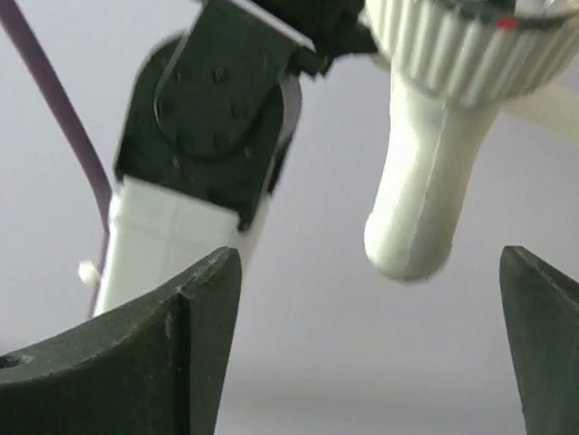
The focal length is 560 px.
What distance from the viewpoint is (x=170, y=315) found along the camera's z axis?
0.346 feet

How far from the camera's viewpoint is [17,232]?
24.06 inches

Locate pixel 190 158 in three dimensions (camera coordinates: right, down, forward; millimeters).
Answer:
(-36, -22, 216)

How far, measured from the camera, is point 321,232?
0.565 metres

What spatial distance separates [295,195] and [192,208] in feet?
1.130

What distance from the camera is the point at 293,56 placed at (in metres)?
0.213

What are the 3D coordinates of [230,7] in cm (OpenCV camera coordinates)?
(-2.0, -7.4, 19.9)

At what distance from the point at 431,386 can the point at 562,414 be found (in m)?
0.511

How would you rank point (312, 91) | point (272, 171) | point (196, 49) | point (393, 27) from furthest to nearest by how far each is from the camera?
point (312, 91) → point (272, 171) → point (196, 49) → point (393, 27)

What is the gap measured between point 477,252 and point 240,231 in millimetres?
391

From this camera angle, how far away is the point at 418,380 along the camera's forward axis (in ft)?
1.899

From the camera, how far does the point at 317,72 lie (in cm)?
22.5

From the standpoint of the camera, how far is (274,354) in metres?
0.590

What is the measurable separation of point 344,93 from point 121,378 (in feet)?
1.595

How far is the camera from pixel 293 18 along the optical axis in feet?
0.692

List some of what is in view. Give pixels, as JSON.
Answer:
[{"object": "white faucet", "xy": [426, 173]}]

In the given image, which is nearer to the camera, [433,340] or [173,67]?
[173,67]

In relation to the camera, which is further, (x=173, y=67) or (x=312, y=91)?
(x=312, y=91)
